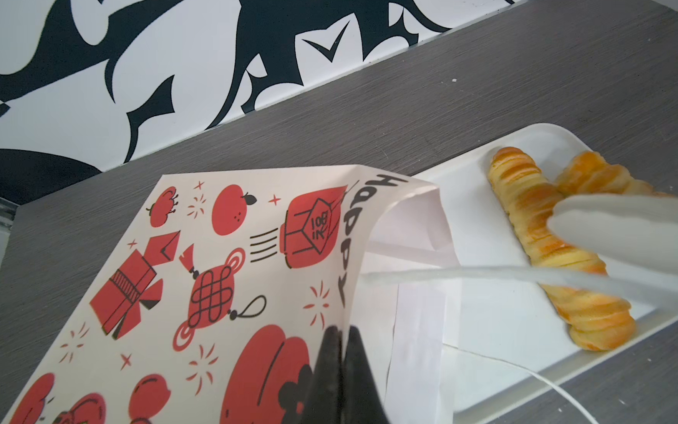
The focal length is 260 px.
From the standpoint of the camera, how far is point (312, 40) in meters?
0.41

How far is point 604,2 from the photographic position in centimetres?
44.8

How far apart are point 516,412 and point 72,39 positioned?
0.60 metres

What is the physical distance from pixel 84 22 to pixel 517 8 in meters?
0.69

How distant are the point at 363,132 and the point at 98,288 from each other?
1.200 ft

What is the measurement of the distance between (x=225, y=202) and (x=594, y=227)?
0.30m

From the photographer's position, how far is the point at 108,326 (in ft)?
0.79

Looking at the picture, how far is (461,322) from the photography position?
0.849 ft

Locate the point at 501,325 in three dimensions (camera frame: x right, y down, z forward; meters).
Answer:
(0.156, 0.101, 0.254)

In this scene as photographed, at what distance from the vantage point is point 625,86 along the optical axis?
359mm

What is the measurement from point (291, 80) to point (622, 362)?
528mm

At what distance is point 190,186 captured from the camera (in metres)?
0.30

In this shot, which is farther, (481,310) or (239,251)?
(481,310)

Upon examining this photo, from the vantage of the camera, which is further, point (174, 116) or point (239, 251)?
point (174, 116)

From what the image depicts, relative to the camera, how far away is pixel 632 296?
0.814 feet

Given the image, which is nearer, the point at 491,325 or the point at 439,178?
the point at 491,325

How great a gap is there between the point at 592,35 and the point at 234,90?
60.8cm

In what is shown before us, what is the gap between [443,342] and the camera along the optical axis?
0.25 metres

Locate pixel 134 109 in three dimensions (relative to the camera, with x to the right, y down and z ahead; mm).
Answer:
(-319, -149, 391)

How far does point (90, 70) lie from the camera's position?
334 millimetres

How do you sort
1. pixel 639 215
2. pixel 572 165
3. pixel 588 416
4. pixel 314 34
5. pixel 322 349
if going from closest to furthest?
pixel 322 349
pixel 639 215
pixel 588 416
pixel 572 165
pixel 314 34

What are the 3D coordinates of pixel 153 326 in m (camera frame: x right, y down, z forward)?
(-0.157, 0.090, 0.223)

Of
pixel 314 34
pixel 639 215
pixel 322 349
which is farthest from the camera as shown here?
pixel 314 34
